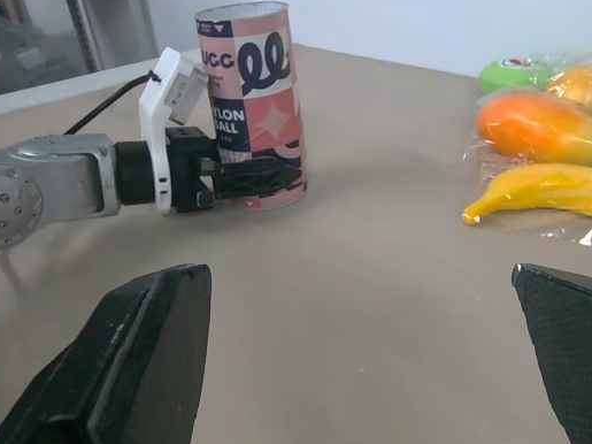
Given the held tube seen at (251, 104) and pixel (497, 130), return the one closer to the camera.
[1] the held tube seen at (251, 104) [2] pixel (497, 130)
1

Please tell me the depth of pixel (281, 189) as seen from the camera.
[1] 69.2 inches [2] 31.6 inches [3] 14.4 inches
3

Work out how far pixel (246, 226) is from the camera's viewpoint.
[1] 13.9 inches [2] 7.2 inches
1

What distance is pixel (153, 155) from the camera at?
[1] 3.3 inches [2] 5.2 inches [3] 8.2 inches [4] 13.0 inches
4

